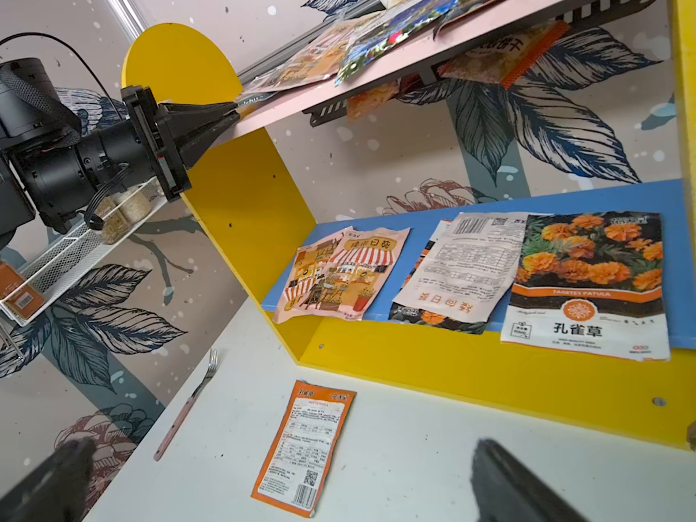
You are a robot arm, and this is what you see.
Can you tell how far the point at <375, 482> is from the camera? 501 mm.
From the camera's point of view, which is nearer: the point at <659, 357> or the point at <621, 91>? The point at <659, 357>.
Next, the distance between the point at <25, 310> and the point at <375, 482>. 559 mm.
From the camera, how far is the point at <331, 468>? 534 mm.
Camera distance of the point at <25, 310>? 528 mm.
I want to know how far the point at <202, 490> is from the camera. 582 mm.
